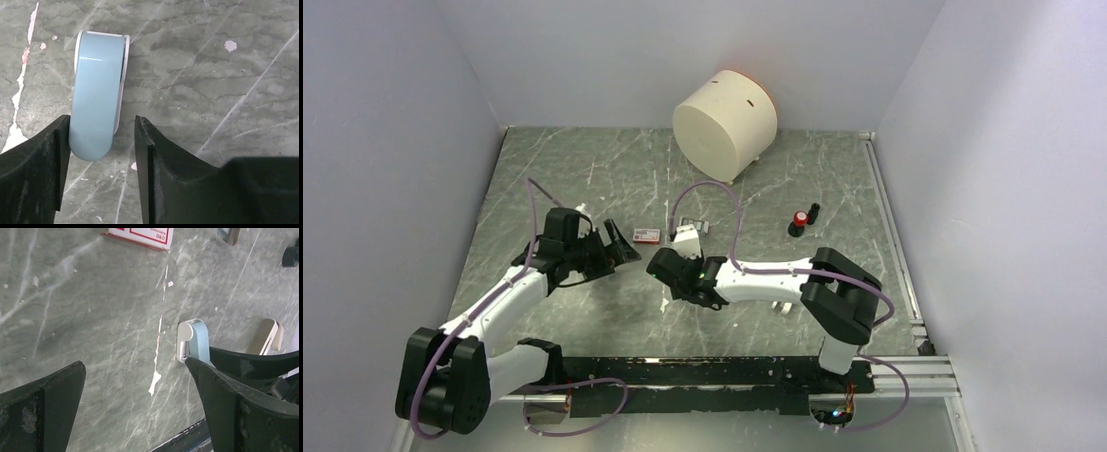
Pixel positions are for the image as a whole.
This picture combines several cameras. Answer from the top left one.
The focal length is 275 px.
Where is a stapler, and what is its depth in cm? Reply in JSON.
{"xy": [96, 85], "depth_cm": 13.4}
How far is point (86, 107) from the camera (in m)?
0.135
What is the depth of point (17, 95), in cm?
17.1
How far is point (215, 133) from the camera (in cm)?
17.4
